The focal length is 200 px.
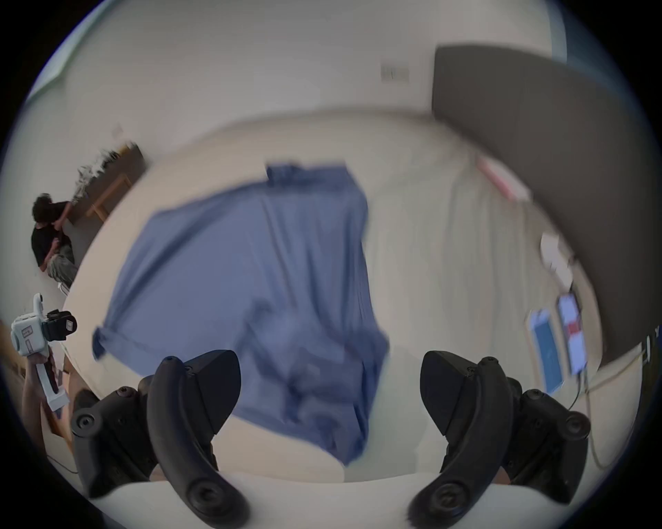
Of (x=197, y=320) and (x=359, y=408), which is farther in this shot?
(x=197, y=320)

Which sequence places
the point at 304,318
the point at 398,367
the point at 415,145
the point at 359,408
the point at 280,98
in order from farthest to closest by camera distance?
the point at 280,98, the point at 415,145, the point at 304,318, the point at 398,367, the point at 359,408

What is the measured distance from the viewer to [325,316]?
26.9 centimetres

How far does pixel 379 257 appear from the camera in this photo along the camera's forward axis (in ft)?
1.04

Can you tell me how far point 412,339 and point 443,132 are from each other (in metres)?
1.00

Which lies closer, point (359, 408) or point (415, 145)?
point (359, 408)

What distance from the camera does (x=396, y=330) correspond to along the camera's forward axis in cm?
24.8

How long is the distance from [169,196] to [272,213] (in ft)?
1.75

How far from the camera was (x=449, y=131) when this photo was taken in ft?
2.40

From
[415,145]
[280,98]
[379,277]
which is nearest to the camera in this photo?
[379,277]

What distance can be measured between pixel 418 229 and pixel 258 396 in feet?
1.26

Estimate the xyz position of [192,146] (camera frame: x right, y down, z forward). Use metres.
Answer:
(-0.951, -0.813, 0.956)

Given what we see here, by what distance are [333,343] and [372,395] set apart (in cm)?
8.5

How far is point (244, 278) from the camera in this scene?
1.031ft

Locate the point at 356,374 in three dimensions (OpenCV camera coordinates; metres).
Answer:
(0.031, 0.137, 0.218)

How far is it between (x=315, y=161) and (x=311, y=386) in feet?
1.83

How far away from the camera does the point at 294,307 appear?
280 mm

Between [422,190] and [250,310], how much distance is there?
0.44m

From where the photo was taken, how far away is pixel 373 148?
1.856 ft

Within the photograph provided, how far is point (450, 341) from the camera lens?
0.748 feet

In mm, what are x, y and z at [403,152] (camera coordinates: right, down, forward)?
(238, -371, 546)

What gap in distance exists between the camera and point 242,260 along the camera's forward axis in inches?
13.26

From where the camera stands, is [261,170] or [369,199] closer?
[369,199]
